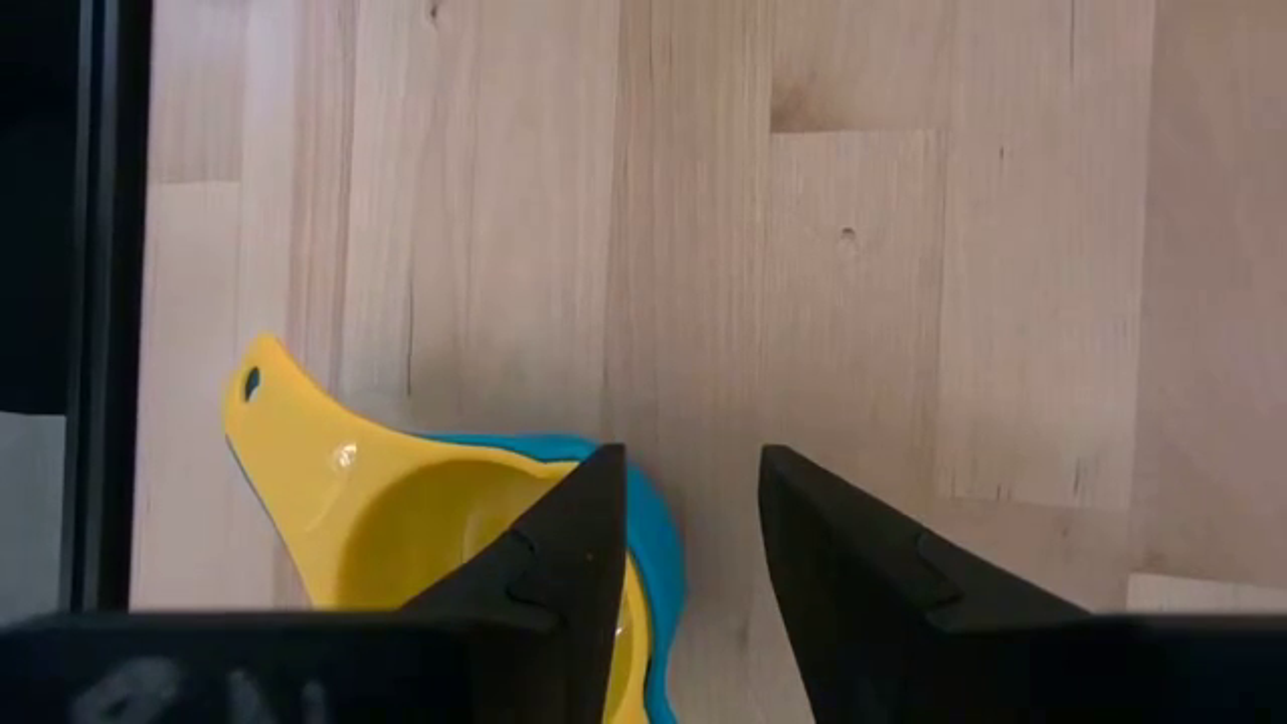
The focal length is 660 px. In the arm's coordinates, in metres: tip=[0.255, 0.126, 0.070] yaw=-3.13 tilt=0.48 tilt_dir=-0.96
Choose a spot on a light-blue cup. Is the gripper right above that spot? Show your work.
Light-blue cup: pixel (658, 541)
Going straight down, the gripper lands at: (762, 434)
Offset right in the picture ≈ -0.025 m
Offset up in the picture ≈ -0.027 m
Picture right, in the arm's axes = (cos(yaw), sin(yaw)) = (cos(-3.13), sin(-3.13)) = (-1.000, -0.012)
Picture up, in the arm's axes = (-sin(yaw), cos(yaw)) = (0.012, -1.000)
Move = offset right × picture right + offset up × picture up = -0.025 × (-1.000, -0.012) + (-0.027) × (0.012, -1.000) = (0.025, 0.027) m
Goal = tip + move = (0.255, 0.126) + (0.025, 0.027) = (0.280, 0.153) m
Length of the move = √(0.025² + 0.027²) = 0.037 m
Lined up (within 0.02 m)? 0.037 ≥ 0.02, so no
